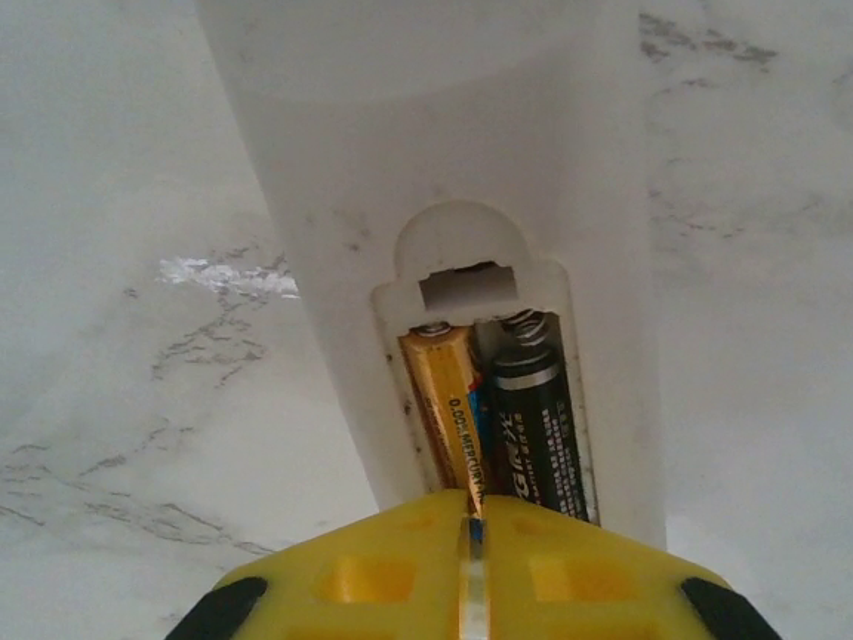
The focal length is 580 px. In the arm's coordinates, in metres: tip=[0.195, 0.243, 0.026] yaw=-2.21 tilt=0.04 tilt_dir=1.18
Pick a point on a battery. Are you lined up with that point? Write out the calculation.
Battery: pixel (439, 350)
Going straight down, the gripper lands at: (481, 441)
Gap right in the image ≈ -0.005 m
Gap up in the image ≈ 0.031 m
Image right, in the arm's axes = (cos(yaw), sin(yaw)) = (cos(-2.21), sin(-2.21)) = (-0.597, -0.803)
Image up, in the arm's axes = (-sin(yaw), cos(yaw)) = (0.803, -0.597)
Move = gap right · image right + gap up · image up = -0.005 · (-0.597, -0.803) + 0.031 · (0.803, -0.597) = (0.028, -0.014) m
New position = tip + move = (0.195, 0.243) + (0.028, -0.014) = (0.223, 0.229) m
Distance to move = √(0.028² + (-0.014)²) = 0.031 m
Lined up (within 0.02 m)? 0.031 ≥ 0.02, so no
